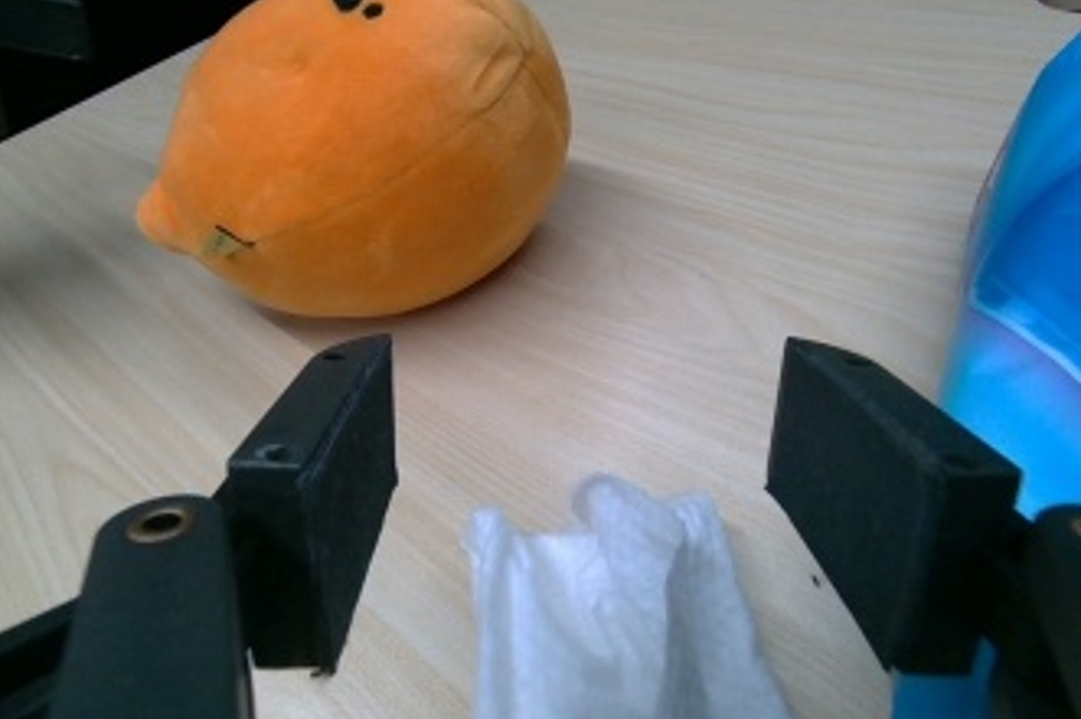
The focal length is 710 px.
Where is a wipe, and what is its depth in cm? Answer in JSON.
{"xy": [615, 619], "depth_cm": 13.8}
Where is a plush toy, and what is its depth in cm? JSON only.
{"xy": [354, 184], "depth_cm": 20.2}
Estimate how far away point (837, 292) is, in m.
0.22
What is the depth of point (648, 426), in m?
0.20
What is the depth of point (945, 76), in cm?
30.3
